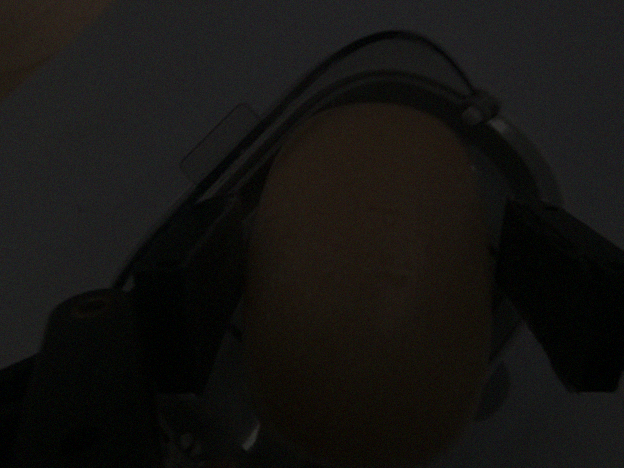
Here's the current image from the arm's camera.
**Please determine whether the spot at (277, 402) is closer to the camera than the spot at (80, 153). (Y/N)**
Y

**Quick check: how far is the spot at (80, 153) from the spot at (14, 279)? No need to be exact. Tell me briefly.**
Close to 5 cm.

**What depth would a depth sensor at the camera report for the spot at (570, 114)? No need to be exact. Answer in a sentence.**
It's 16 cm away.

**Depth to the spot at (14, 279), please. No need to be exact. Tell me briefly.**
Roughly 16 cm from the viewpoint.

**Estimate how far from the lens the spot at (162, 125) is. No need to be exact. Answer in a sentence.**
The camera is 17 cm from the spot at (162, 125).

